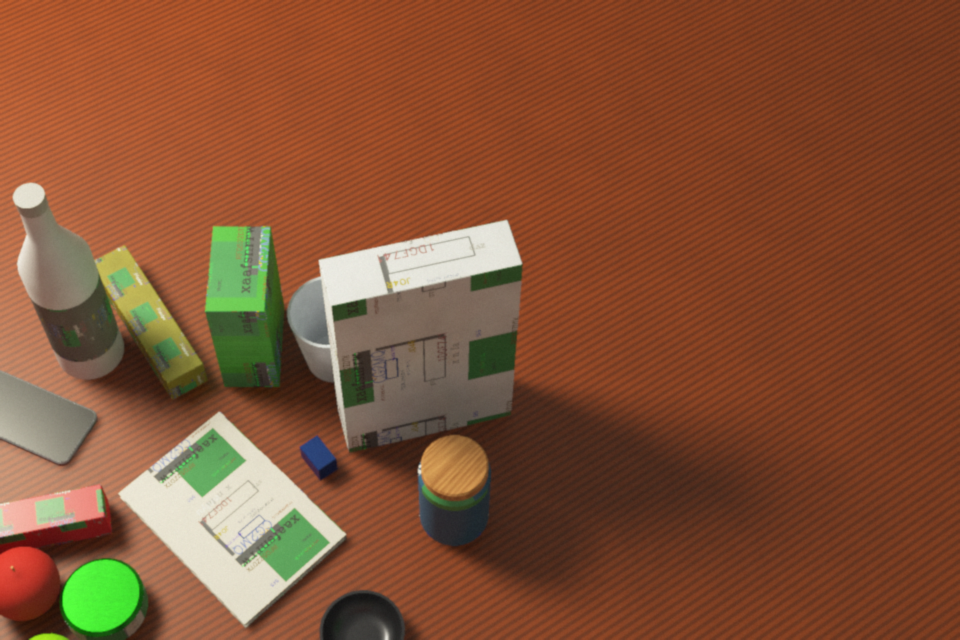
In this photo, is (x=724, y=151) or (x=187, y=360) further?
(x=724, y=151)

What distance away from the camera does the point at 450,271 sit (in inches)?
56.36

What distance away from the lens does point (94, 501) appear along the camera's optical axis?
5.209 ft

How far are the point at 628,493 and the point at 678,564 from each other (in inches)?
3.77

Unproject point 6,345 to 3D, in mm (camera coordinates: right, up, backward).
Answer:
(-542, -29, -1735)

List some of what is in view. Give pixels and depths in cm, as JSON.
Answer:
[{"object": "can", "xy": [104, 600], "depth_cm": 154.2}, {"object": "book", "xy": [233, 518], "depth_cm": 161.7}]

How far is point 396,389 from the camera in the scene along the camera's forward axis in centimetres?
157.8

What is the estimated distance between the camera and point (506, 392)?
5.415 feet

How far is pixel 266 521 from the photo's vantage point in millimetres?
1616

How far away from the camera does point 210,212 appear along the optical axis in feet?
6.025

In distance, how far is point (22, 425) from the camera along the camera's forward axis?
65.87 inches

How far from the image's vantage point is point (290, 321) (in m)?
1.640

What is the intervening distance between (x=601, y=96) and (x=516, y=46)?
0.136 m

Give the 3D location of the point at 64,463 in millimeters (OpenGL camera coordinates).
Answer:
(-453, -156, -1652)

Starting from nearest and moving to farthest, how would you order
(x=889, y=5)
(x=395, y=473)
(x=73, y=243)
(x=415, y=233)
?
(x=73, y=243), (x=395, y=473), (x=415, y=233), (x=889, y=5)

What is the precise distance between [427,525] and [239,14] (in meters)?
0.786

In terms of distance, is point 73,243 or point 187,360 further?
point 187,360

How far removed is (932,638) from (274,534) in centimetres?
69.7
